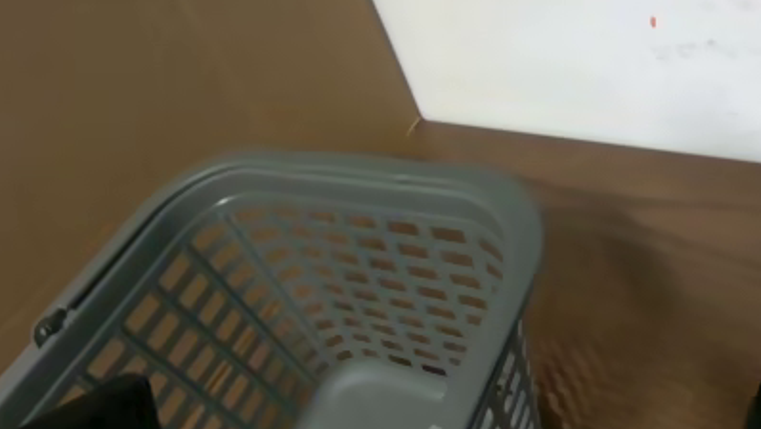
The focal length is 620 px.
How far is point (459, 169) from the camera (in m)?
0.374
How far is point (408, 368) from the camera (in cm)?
57.2
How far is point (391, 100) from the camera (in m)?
0.858
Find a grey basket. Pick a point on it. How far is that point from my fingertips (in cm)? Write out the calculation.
Where the fingertips would meet: pixel (439, 411), depth ≈ 9.5 cm
Grey basket: pixel (308, 286), depth ≈ 53.2 cm
Forward = object depth - fingertip depth = 53.2 - 9.5 = 43.7 cm
Right of the fingertips ≈ -11.6 cm
Down from the fingertips ≈ 4.8 cm
Distance = √(forward² + right² + down²) = √(43.7² + (-11.6)² + 4.8²) = 45.5 cm
